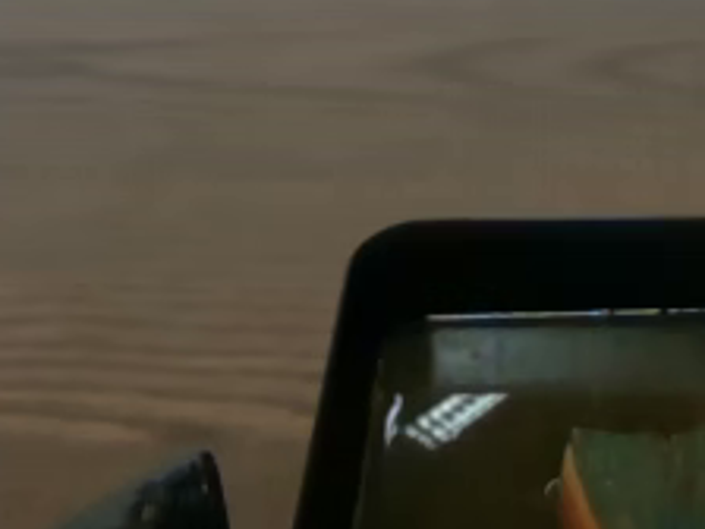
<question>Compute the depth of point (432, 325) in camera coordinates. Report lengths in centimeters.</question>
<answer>35.7 centimeters</answer>
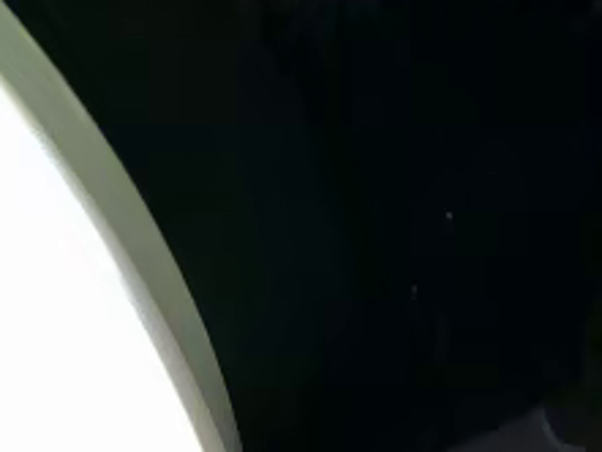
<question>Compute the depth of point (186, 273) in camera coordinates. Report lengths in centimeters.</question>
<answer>8.3 centimeters</answer>
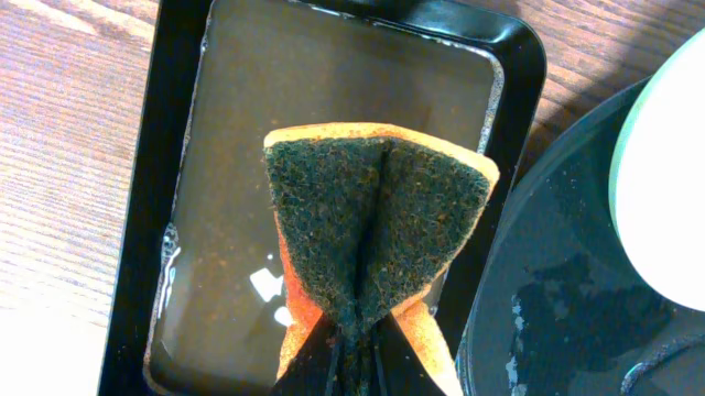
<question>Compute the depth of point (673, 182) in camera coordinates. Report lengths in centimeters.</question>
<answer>20.5 centimeters</answer>
